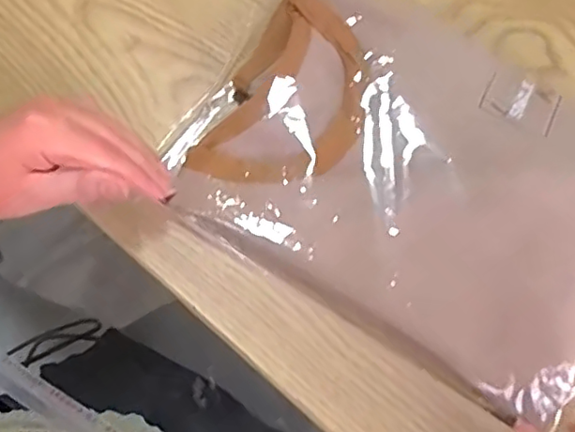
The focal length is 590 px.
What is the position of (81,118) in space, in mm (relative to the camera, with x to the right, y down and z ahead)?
(-115, -54, 314)

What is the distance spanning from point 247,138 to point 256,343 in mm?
124

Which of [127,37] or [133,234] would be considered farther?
[127,37]

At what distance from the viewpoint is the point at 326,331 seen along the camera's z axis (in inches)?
13.75

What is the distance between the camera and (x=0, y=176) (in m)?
0.299

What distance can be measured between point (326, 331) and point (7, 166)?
201 millimetres

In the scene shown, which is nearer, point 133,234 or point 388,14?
point 133,234

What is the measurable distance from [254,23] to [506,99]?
173 mm

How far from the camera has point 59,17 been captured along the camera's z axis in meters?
0.409

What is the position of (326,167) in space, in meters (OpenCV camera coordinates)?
(0.023, -0.030, 0.363)

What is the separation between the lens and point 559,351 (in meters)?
0.341

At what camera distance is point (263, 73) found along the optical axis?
38.4 cm

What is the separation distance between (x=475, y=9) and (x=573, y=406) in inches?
10.56

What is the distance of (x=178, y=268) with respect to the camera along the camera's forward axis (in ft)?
1.180

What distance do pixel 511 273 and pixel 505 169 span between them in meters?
0.061

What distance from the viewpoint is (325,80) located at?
0.384m

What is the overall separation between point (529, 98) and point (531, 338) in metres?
0.147

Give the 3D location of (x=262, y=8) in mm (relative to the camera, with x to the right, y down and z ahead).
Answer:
(-19, -148, 417)

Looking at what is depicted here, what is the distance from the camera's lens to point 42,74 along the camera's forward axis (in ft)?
1.314

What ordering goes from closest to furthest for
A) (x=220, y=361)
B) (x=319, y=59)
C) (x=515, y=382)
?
(x=515, y=382) < (x=319, y=59) < (x=220, y=361)

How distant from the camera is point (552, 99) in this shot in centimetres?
38.5

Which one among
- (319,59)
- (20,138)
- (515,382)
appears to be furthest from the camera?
(319,59)
